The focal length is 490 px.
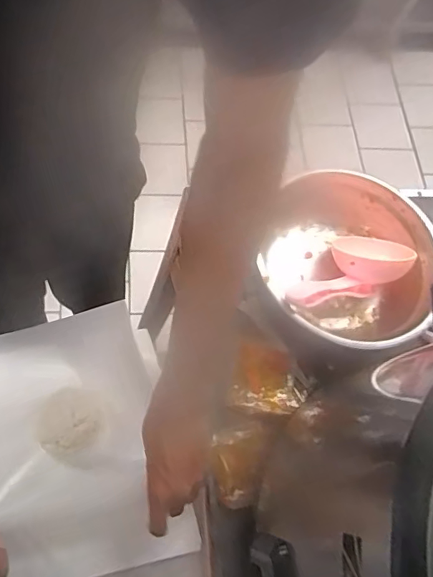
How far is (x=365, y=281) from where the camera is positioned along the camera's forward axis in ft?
2.16

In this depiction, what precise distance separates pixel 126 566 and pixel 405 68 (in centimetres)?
194.9

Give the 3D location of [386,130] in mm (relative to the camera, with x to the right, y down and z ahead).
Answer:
(558, -549, 1767)

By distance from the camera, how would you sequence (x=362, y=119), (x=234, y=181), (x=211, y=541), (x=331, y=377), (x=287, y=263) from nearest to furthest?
(x=234, y=181)
(x=211, y=541)
(x=331, y=377)
(x=287, y=263)
(x=362, y=119)

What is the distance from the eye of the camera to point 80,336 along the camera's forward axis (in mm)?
612

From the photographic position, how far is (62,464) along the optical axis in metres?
0.58

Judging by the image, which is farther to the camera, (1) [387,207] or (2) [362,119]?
(2) [362,119]

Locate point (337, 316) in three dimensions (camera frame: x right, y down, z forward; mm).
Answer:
(150, 33, 683)

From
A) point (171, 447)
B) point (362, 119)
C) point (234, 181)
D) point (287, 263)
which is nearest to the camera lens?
point (234, 181)

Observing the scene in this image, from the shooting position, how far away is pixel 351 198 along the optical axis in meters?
0.70

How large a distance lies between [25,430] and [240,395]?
10.25 inches

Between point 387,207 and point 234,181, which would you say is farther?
point 387,207

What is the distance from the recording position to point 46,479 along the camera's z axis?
57.2cm

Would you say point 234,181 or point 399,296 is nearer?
point 234,181

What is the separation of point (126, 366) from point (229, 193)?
0.902 feet

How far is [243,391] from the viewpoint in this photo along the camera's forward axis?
24.13 inches

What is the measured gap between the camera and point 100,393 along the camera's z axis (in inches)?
23.49

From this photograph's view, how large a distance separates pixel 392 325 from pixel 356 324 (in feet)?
0.14

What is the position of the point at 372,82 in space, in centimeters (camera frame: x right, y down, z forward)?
(54.3, -75.7, 185.9)

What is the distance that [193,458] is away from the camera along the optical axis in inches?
20.82

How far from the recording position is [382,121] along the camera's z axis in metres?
1.78

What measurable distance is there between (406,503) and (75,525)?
40.6cm

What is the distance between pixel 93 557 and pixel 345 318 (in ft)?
1.38
